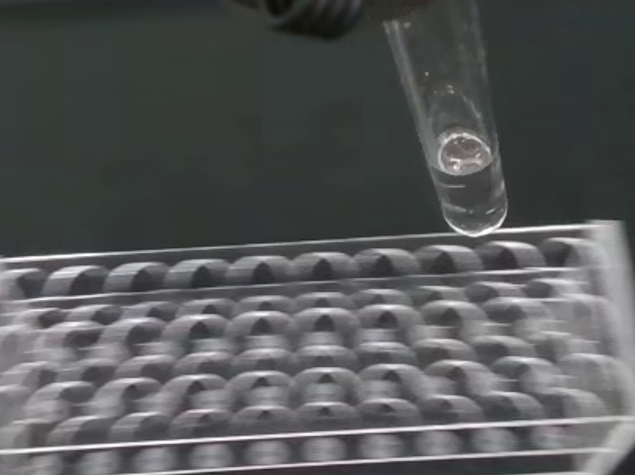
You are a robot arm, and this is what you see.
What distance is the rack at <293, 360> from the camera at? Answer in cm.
43 cm
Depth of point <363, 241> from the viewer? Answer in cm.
46 cm
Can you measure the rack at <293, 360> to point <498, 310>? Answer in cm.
10 cm
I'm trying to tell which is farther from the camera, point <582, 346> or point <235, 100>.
point <235, 100>
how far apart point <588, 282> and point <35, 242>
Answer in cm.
26 cm
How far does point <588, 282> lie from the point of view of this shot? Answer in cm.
43 cm
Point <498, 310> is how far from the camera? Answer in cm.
44 cm
